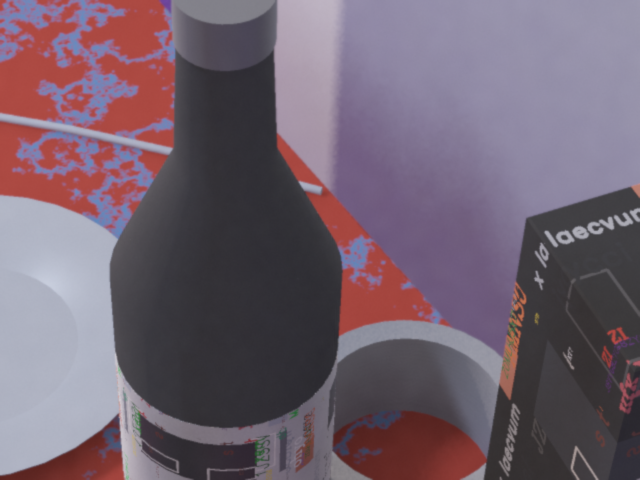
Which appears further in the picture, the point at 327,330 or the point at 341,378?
the point at 341,378

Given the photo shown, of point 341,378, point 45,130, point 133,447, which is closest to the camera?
point 133,447

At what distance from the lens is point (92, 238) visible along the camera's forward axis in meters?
0.842

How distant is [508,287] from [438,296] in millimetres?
117

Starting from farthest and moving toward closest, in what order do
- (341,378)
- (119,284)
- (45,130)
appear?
(45,130) → (341,378) → (119,284)

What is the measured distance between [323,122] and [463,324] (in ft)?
0.706

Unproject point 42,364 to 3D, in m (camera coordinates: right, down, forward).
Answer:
(-0.121, 0.054, 0.802)

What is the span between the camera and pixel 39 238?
845 millimetres

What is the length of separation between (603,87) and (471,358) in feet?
1.478

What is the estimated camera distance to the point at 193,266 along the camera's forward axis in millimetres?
562

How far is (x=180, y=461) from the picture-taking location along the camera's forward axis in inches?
24.27

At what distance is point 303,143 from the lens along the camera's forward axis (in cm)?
159.4

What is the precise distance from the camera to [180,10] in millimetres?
509

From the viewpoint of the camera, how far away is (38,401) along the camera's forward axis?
78.8cm

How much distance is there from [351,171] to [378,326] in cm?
77.2

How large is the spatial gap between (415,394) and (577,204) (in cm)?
20.9

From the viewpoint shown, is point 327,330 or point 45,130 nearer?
point 327,330

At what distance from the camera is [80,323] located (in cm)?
81.8

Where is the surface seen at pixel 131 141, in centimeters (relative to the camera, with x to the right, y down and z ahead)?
(-9.3, -4.8, 90.2)

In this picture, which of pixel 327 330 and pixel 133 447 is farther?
pixel 133 447

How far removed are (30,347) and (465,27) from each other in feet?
1.844

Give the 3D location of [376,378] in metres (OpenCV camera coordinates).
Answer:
(0.024, 0.059, 0.778)

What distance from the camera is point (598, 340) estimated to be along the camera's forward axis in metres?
0.569
